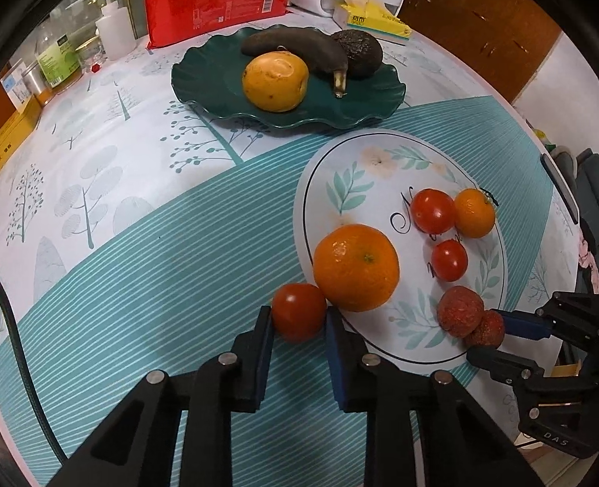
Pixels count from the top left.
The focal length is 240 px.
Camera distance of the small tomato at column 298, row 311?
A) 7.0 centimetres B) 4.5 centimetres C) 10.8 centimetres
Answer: C
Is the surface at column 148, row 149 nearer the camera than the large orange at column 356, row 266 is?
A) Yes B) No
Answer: B
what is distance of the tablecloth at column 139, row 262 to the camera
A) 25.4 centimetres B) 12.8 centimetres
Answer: B
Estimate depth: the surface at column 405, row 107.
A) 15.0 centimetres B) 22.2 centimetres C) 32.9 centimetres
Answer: B
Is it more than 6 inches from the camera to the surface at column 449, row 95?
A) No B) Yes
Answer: B
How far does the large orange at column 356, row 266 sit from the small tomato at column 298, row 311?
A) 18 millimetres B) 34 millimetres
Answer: B
